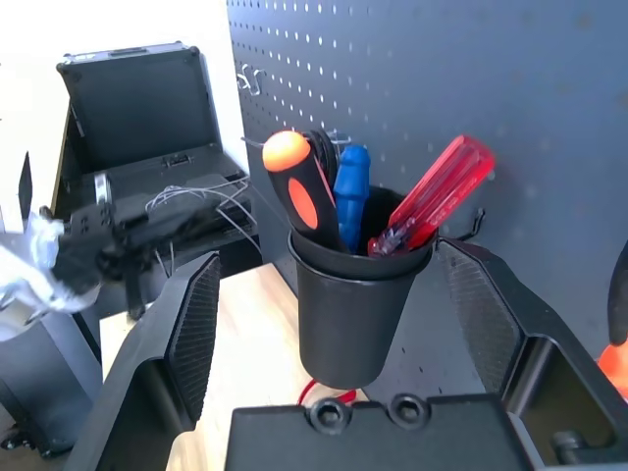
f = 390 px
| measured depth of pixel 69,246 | 0.285 metres |
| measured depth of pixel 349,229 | 0.217 metres |
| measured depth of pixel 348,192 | 0.210 metres |
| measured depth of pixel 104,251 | 0.293 metres |
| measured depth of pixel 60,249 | 0.283 metres |
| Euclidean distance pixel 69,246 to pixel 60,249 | 0.006 metres |
